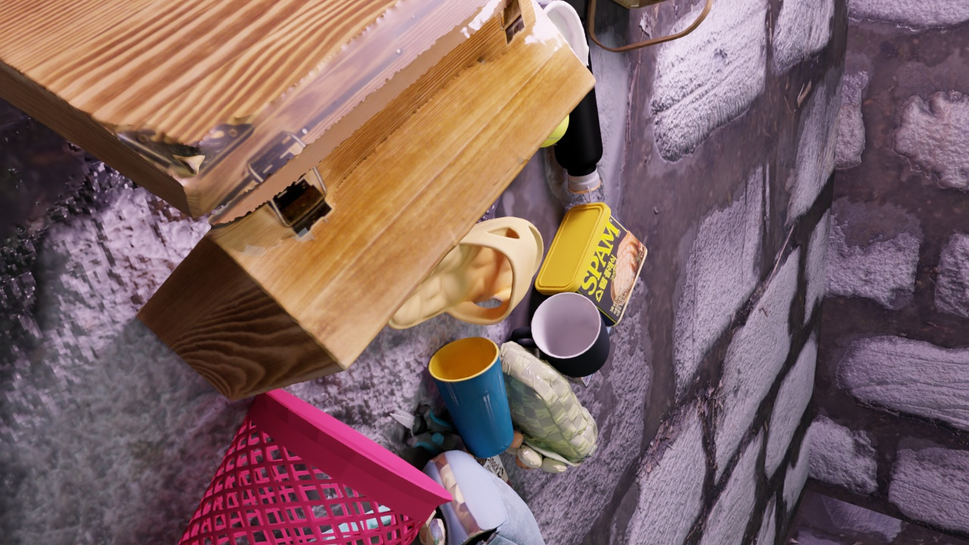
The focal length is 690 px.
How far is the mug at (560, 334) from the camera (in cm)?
86.8
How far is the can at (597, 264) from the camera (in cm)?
92.4
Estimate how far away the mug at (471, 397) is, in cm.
77.5
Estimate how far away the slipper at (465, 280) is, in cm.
73.5
